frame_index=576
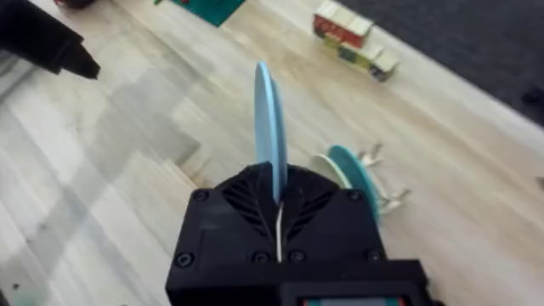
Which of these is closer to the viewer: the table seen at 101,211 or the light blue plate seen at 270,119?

The light blue plate.

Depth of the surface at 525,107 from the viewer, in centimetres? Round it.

Approximately 140 cm.

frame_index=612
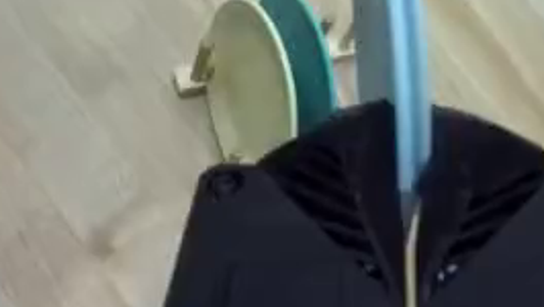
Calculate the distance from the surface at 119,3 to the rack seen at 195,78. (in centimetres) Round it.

Approximately 8 cm.

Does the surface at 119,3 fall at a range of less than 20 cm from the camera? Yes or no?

No.

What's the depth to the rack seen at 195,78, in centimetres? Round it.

Approximately 48 cm.

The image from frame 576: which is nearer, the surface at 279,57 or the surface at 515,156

The surface at 515,156.

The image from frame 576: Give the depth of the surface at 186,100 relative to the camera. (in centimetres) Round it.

Approximately 53 cm.

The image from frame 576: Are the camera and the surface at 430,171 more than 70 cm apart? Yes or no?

No.

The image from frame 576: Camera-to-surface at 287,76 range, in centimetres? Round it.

Approximately 53 cm.

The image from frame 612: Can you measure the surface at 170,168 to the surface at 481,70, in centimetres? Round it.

Approximately 24 cm.

